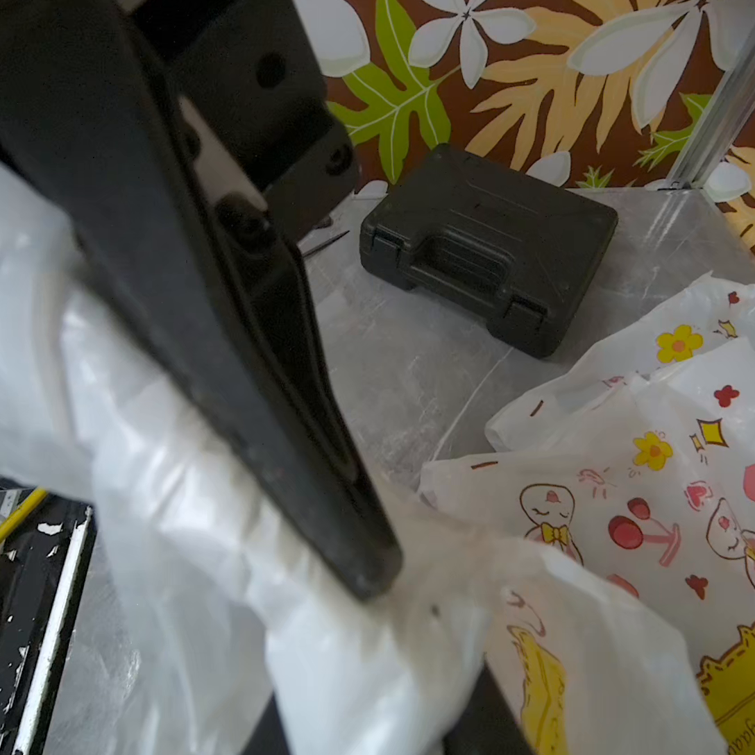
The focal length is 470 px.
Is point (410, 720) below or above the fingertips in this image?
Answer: Below
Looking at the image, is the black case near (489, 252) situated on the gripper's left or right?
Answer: Right
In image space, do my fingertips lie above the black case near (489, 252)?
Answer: No
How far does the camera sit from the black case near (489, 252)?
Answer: 471 millimeters
